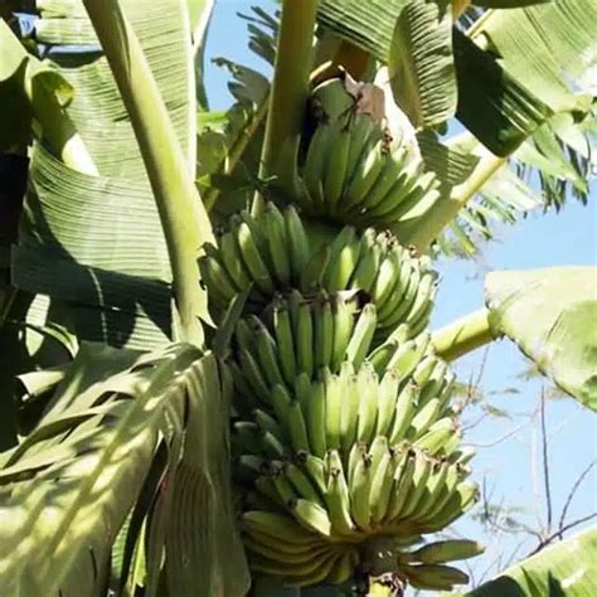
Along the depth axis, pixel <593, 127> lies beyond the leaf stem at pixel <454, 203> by 2 feet.
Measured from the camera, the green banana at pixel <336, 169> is 11 feet away.
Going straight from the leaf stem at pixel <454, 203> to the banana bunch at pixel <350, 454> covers 3 feet.
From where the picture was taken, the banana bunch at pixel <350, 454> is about 10 feet away.
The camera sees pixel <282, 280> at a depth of 11 feet.
